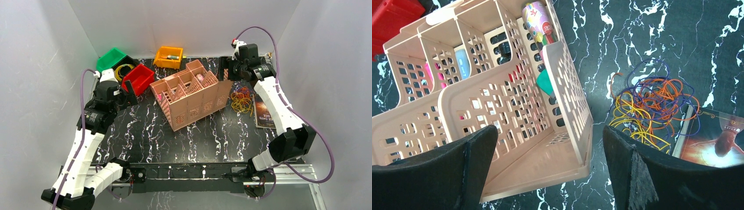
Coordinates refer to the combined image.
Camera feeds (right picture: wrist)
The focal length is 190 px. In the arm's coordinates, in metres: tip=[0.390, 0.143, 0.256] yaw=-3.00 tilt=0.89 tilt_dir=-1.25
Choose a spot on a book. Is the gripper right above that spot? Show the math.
Book: at (718, 142)
Spot straight below the gripper: (578, 114)
Gap right in the picture ≈ 0.247 m
Gap up in the picture ≈ -0.046 m
Picture right, in the arm's axes = (cos(yaw), sin(yaw)) = (cos(-3.00), sin(-3.00)) = (-0.990, -0.141)
Picture up, in the arm's axes = (-sin(yaw), cos(yaw)) = (0.141, -0.990)
Move = gap right * picture right + gap up * picture up = 0.247 * (-0.990, -0.141) + (-0.046) * (0.141, -0.990) = (-0.251, 0.011) m
Goal = tip + move = (0.390, 0.143) + (-0.251, 0.011) = (0.139, 0.154) m
Distance to move = sqrt((-0.251)^2 + 0.011^2) = 0.251 m
Lined up (within 0.02 m)? 0.251 >= 0.02, so no
